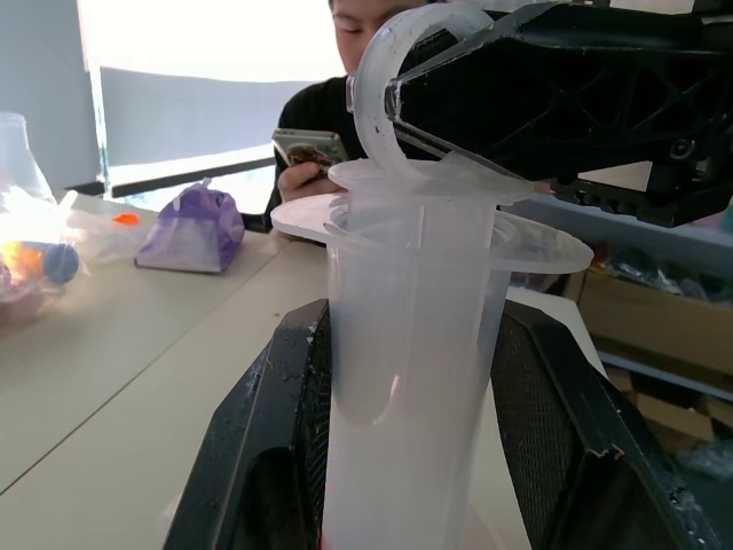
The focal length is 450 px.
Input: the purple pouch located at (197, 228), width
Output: 9.9 centimetres.
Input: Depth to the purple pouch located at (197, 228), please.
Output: 51.2 centimetres.
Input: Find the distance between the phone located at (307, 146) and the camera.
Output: 50.8 centimetres.
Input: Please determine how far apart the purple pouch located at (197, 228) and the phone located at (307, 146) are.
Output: 15.6 centimetres.
